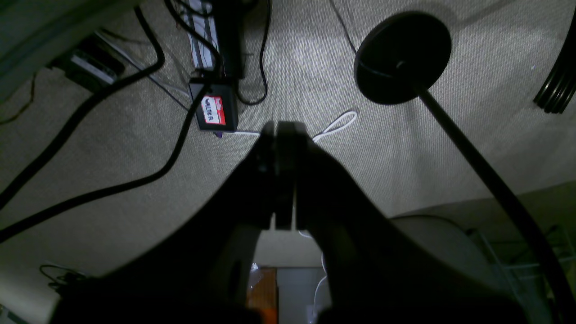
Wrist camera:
1. the depth at point (x=441, y=132)? Use centimeters. Tell me briefly.
74.3 cm from the camera.
2. How far into the scene is the red-and-white label at pixel (x=214, y=110), counting from the camera? Use centimeters. Tell me briefly.
Close to 60.2 cm.
3. Compute the depth of point (x=525, y=88) in camera coordinates. Use centimeters. Tell me briefly.
63.6 cm.
4. What's the depth to point (x=357, y=137)? Use centimeters. Tell me briefly.
74.7 cm.
5. Which is the closer of the two, point (x=406, y=195) or point (x=380, y=22)? Answer in a sentence.
The nearer one is point (x=380, y=22).
6. From the viewpoint of this shot, is point (x=38, y=124) under 50 cm away? Yes or no?
no
7. How far away does point (x=168, y=132) sit from the point where this was shot? Use centimeters. Tell me briefly.
Somewhere near 71.8 cm.
8. Please determine how far apart the red-and-white label at pixel (x=214, y=110) and point (x=38, y=124) are. Use centimeters. Tell me briefly.
Straight line: 54.6 cm.
